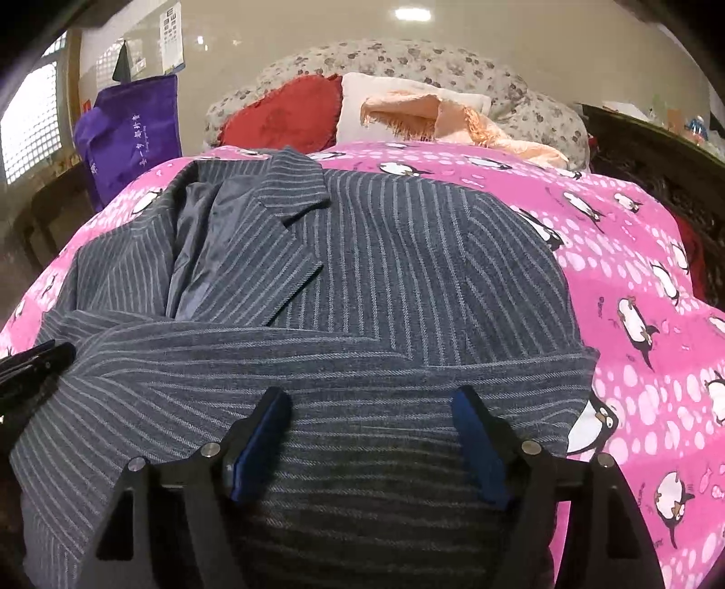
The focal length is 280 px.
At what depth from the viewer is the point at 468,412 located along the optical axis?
0.294 ft

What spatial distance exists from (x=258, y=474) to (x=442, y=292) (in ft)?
0.355

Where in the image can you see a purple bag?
[132, 132]

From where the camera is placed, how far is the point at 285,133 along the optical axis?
0.614 m

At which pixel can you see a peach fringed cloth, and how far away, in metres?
[453, 118], 0.451 metres

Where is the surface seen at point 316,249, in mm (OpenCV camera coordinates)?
(-28, -41, 158)

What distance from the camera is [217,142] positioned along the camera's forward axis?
75.8 centimetres

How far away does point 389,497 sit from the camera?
0.246 feet

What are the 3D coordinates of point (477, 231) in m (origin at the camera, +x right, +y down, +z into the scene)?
(0.056, -0.045, 0.127)

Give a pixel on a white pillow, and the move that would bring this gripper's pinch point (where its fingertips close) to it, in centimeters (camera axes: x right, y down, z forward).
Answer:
[350,113], offset (-3.7, -56.4, 44.2)

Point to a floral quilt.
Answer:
(520, 91)

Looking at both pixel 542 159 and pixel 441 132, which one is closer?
pixel 542 159

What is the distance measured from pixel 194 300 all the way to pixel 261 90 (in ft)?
3.178

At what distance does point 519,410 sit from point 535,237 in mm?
92

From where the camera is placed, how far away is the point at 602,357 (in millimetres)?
123

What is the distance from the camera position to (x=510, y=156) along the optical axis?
309 millimetres

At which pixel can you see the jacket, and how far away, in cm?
[385, 253], 14.5 cm

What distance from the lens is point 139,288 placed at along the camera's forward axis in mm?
157

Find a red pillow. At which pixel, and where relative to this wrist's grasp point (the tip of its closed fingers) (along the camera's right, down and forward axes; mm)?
(285, 113), offset (-222, -609, 467)

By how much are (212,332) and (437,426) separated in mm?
110

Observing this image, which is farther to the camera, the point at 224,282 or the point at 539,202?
the point at 539,202

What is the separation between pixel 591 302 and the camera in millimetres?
143

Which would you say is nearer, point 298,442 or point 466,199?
point 298,442
